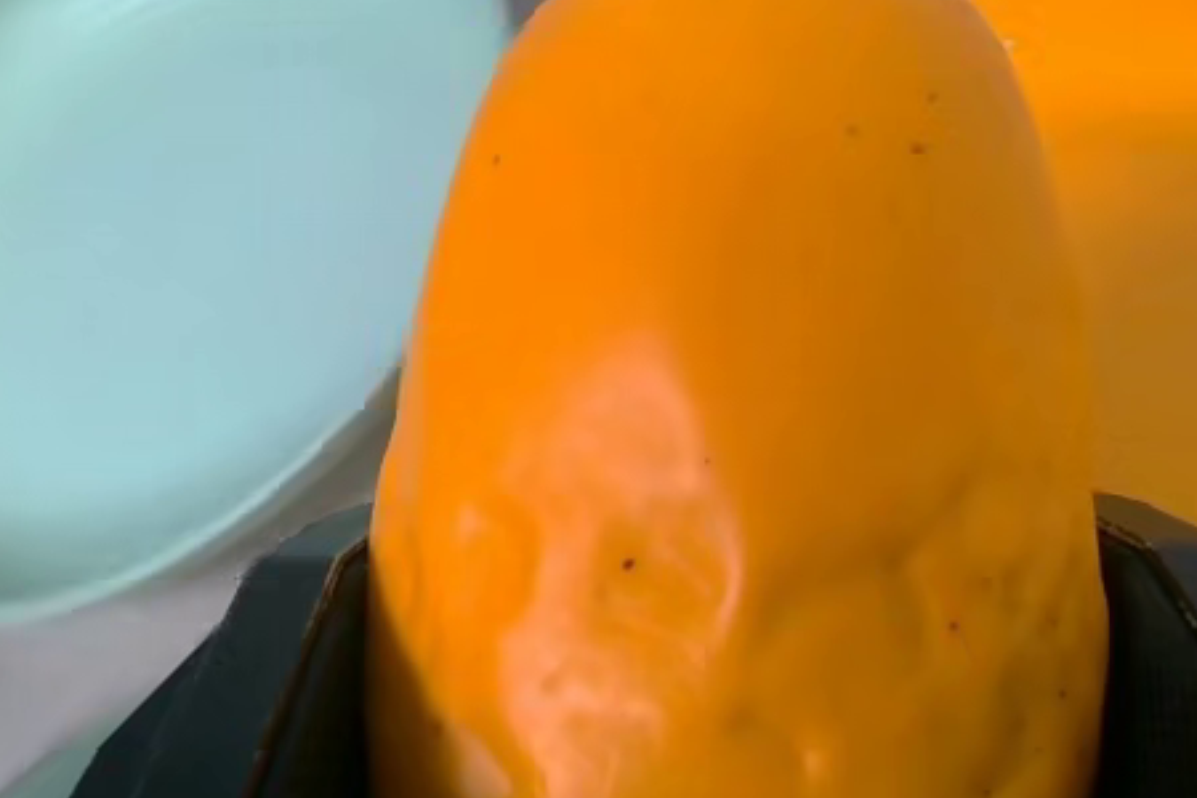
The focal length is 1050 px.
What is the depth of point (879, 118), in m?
0.068
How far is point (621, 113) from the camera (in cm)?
6.9
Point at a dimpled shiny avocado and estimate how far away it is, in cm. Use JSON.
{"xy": [735, 671], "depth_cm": 6.1}
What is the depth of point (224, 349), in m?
0.227
